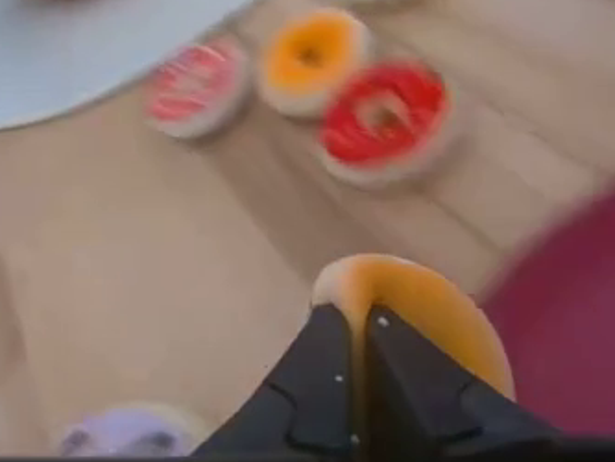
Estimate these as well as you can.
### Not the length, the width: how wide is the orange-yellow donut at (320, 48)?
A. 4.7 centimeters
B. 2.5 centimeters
A. 4.7 centimeters

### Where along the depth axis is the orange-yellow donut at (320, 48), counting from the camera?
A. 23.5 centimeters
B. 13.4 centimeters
A. 23.5 centimeters

